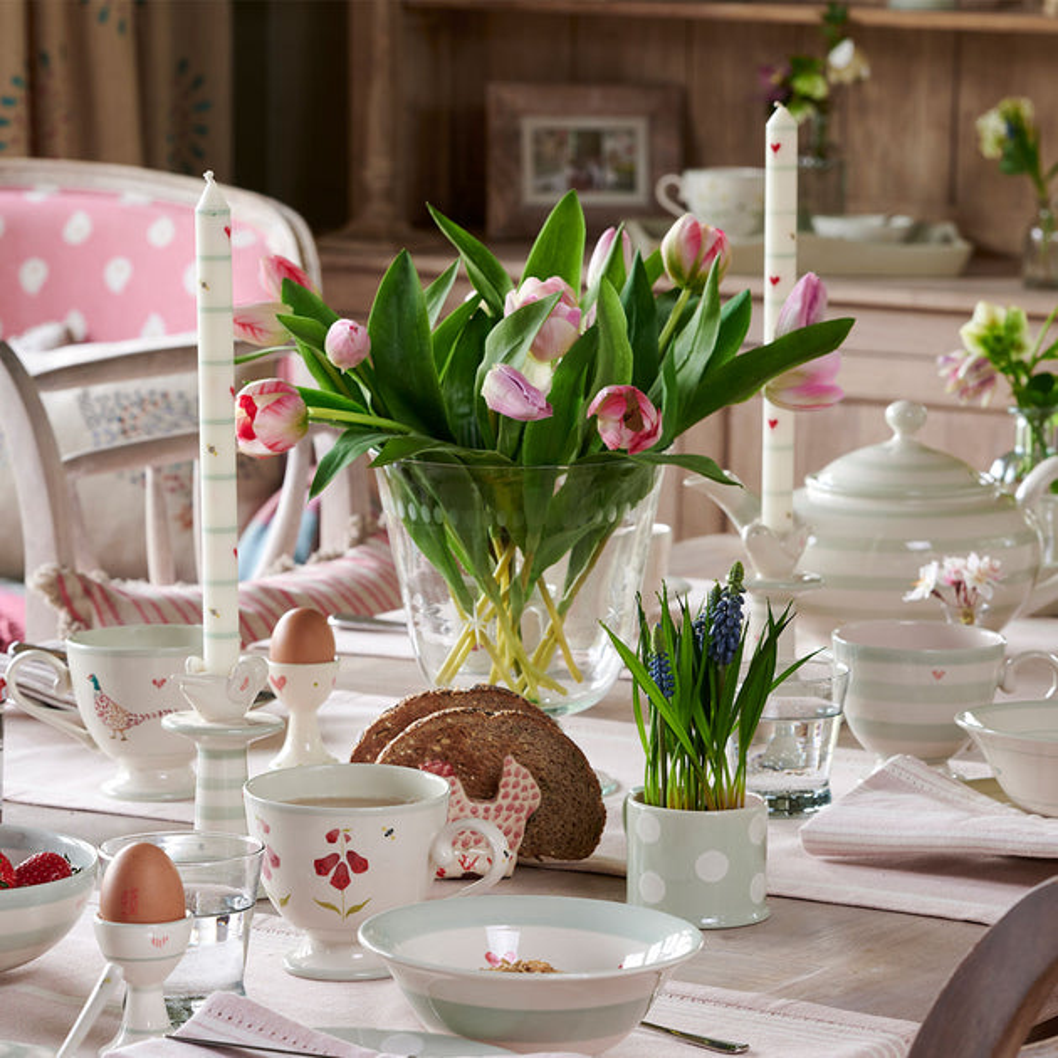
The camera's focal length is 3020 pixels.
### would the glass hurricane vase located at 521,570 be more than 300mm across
no

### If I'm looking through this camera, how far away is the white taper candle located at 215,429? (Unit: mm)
1750mm

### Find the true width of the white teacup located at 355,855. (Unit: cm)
10.9cm

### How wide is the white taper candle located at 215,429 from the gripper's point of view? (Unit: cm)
2.0cm

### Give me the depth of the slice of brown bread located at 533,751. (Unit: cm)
184.5cm

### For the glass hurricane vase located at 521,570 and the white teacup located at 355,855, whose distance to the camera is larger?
the glass hurricane vase

